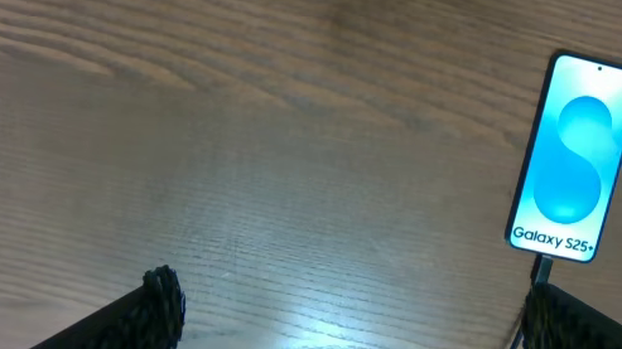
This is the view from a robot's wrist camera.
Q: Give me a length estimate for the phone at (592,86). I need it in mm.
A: 158 mm.
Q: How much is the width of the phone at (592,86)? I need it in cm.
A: 7.6 cm.
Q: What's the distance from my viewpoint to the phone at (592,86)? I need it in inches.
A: 12.4 in.
